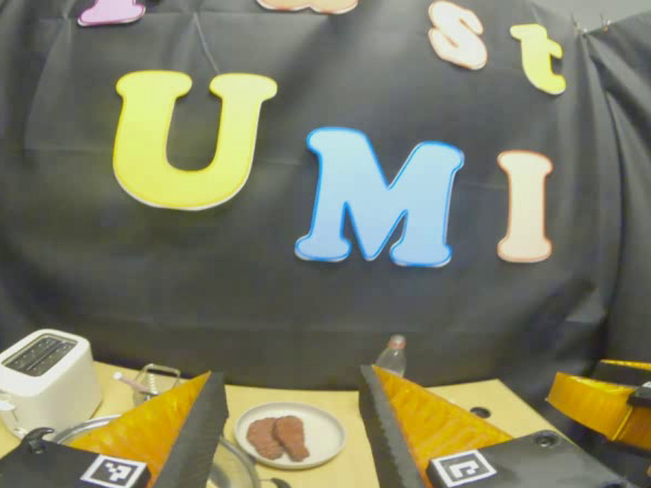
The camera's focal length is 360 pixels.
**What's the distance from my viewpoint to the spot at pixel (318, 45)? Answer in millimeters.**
811

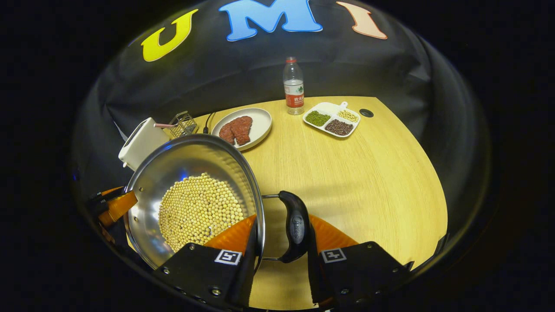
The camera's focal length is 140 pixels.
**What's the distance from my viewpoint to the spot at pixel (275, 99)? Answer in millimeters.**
541

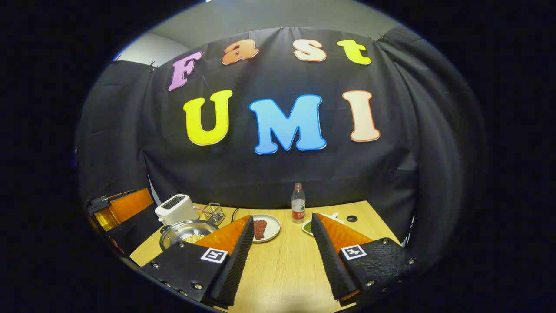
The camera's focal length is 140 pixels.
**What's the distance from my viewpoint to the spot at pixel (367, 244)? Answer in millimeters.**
63

